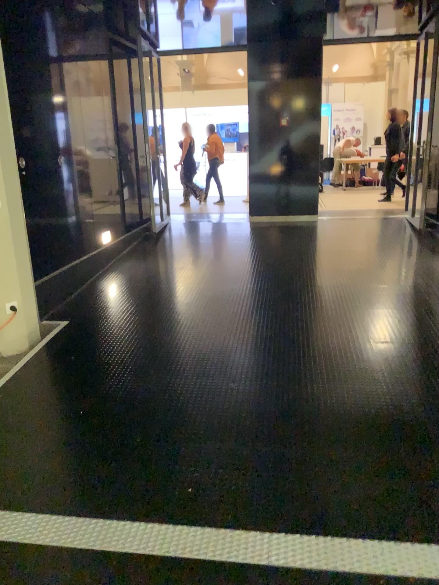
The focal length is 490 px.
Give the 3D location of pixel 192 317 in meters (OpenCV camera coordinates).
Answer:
(-0.24, 0.23, 4.13)

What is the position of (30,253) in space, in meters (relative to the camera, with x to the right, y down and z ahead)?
(-1.85, -0.36, 4.73)

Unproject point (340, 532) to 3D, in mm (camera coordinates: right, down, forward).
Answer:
(480, 966, 1943)

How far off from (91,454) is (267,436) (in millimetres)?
904

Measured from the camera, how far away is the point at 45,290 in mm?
4668

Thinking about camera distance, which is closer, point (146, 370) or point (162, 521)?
point (162, 521)

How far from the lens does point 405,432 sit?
8.28ft

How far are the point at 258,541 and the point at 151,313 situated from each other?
8.57ft

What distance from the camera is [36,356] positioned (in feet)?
11.5

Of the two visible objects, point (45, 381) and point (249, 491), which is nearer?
point (249, 491)

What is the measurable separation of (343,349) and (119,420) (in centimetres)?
163

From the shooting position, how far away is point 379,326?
3795mm

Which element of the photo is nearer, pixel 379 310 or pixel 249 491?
pixel 249 491

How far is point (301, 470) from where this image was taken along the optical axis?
7.50 feet

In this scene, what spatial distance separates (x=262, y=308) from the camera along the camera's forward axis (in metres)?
4.24

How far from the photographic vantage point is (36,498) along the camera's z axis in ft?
7.14

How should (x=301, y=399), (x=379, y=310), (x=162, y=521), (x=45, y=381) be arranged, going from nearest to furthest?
1. (x=162, y=521)
2. (x=301, y=399)
3. (x=45, y=381)
4. (x=379, y=310)

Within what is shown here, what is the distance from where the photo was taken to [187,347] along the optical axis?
358 centimetres

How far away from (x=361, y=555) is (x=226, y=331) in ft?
7.08

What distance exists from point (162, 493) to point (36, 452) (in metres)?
0.75

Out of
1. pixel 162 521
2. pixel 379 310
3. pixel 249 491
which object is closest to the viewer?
pixel 162 521

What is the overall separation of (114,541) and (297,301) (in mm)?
2803

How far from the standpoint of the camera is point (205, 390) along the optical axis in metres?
2.99
